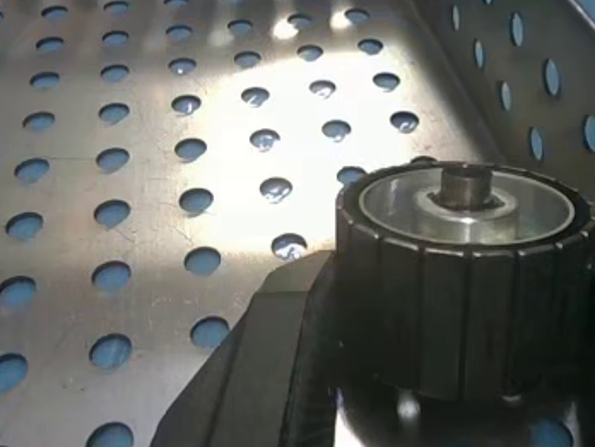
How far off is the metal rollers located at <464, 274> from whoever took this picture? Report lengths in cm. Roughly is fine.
9cm.
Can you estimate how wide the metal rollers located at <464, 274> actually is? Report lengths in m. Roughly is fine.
0.04m.
